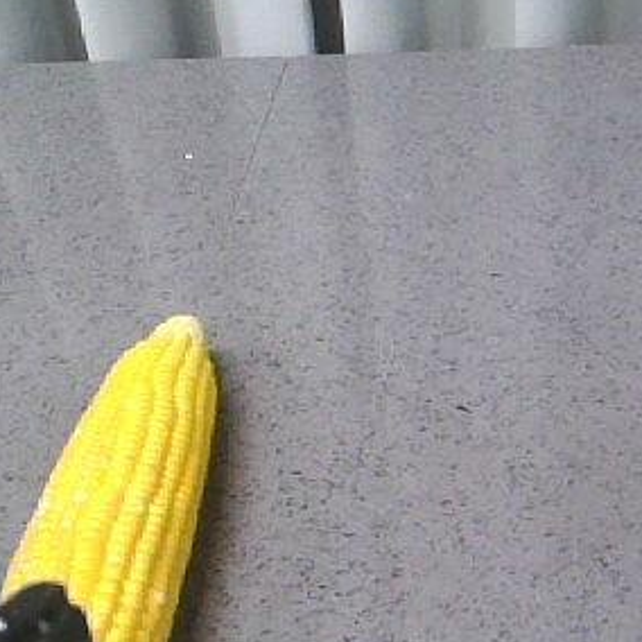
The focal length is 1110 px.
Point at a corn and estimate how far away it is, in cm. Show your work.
Position in the image: (111, 532)
Endpoints: (46, 489), (192, 529)
Size in the image = sqrt((192 - 46)^2 + (529 - 489)^2) = 151 px
Physical size ≈ 4.8 cm
Distance = focal length * physical size / size in the image = 1110 * 4.8 / 151 = 35.3 cm
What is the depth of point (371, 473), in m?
0.42
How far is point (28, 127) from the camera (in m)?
0.67
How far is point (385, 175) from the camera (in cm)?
60.2
